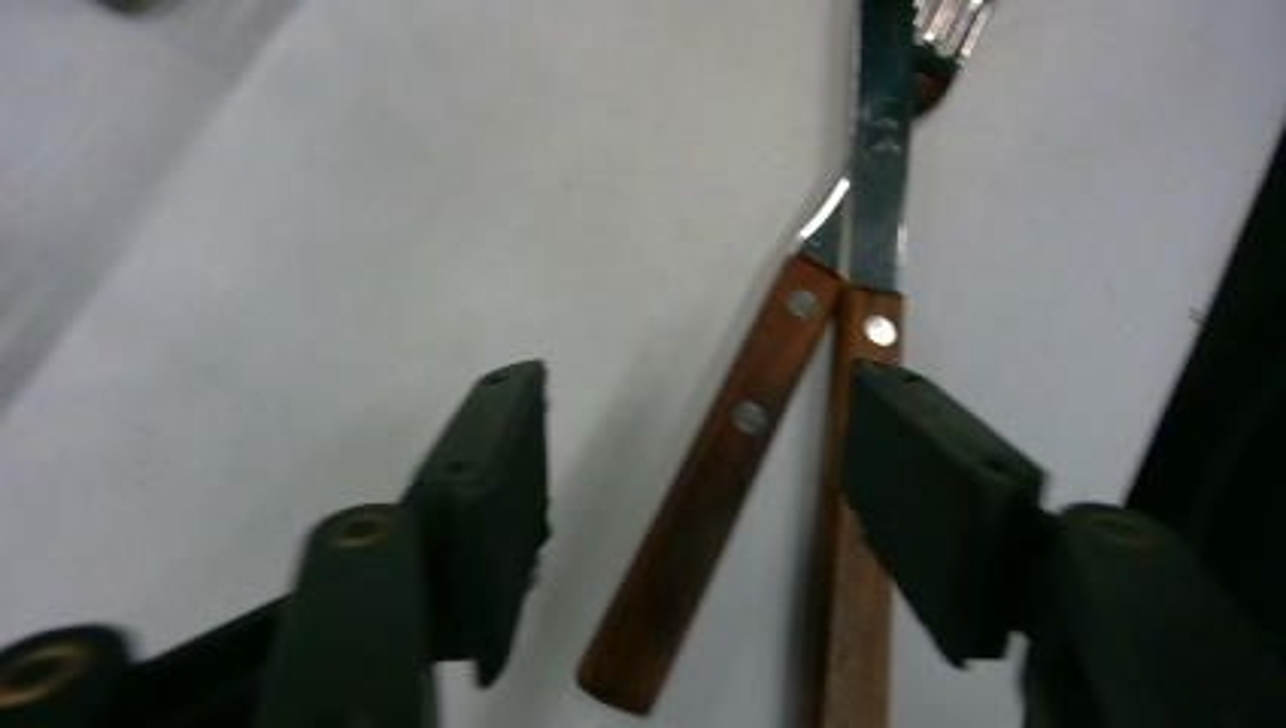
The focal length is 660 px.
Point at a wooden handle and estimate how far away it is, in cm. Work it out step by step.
Position in the image: (635, 644)
Edge pixels: (679, 468), (741, 499)
Apparent size = √((741 - 679)² + (499 - 468)²) = 69 px
Physical size ≈ 1.4 cm
Distance from the camera = focal length × physical size / apparent size = 660 × 1.4 / 69 = 13.4 cm
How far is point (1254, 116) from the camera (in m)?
0.16
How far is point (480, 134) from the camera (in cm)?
14.9
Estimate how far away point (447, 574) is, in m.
0.07
